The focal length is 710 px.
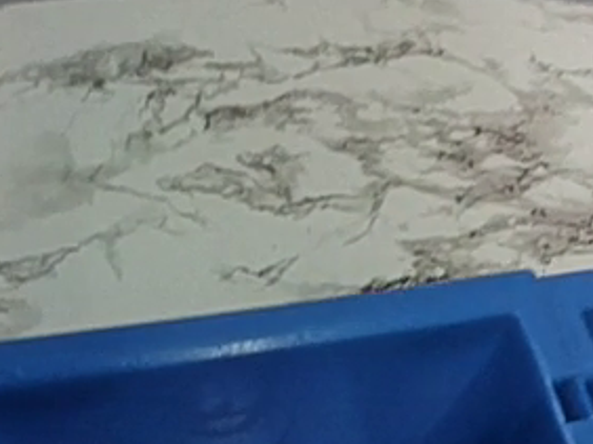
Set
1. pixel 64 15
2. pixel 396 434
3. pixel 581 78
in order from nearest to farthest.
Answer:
pixel 396 434
pixel 64 15
pixel 581 78

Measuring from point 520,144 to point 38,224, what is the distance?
255 mm

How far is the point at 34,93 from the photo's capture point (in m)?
0.353

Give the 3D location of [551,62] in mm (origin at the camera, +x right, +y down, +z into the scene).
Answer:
(167, -106, 438)

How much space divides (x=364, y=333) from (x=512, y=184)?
9.03 inches

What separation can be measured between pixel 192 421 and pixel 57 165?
19.3 centimetres

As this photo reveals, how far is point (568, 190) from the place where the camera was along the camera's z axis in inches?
14.41

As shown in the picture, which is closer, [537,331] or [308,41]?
[537,331]

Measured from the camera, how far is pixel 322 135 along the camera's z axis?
36.1cm

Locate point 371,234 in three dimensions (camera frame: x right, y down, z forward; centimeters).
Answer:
(3.4, 0.6, 32.6)

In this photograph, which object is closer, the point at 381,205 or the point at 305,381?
the point at 305,381

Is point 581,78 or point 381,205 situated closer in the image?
point 381,205

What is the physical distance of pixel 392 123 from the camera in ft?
1.229

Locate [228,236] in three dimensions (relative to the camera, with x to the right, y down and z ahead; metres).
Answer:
(-0.030, 0.006, 0.313)

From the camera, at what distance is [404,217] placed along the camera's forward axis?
33.5 centimetres

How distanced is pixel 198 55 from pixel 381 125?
4.27 inches

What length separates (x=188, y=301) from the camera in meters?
0.290

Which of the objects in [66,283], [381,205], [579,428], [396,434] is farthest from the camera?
[381,205]

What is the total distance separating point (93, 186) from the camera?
0.321 meters

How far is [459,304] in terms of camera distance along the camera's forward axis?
0.166 meters

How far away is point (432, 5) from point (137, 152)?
23.1cm

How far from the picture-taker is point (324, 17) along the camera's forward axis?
42.6 centimetres

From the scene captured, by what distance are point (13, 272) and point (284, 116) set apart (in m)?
0.158
